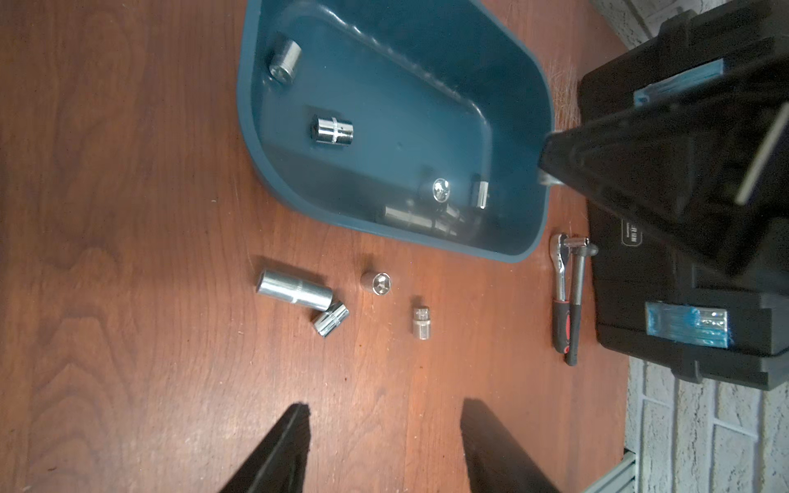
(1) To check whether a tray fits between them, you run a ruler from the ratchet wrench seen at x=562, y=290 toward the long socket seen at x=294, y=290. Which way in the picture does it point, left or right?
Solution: left
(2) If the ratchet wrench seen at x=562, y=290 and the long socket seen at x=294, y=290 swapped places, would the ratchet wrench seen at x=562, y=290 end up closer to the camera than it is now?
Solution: yes
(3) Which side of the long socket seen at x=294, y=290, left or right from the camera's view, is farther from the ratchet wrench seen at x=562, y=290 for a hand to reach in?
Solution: left
